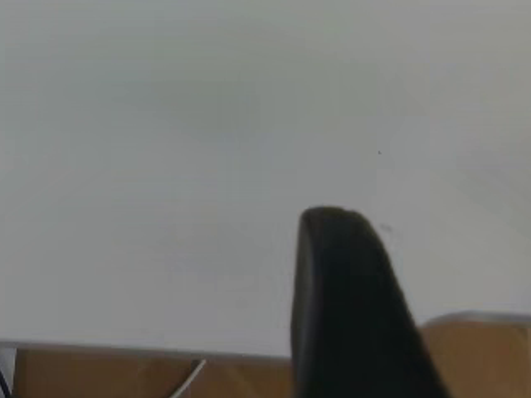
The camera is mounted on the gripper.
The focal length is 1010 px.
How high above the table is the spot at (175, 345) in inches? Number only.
0.0

